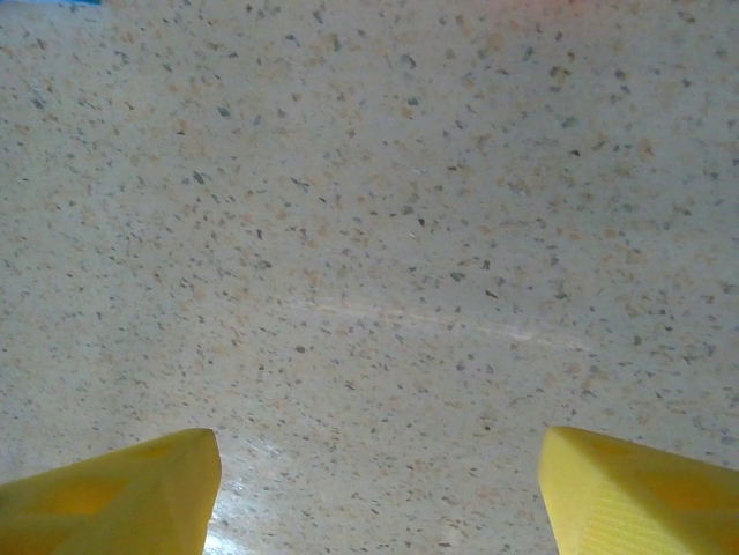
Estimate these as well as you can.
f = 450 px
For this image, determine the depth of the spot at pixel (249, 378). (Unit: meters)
0.20 meters
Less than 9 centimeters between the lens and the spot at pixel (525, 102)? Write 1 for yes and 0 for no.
0
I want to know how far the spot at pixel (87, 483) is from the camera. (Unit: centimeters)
7 centimeters
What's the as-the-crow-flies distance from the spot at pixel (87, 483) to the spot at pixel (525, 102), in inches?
5 inches
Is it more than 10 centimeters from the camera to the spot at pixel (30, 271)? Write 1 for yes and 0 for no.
1
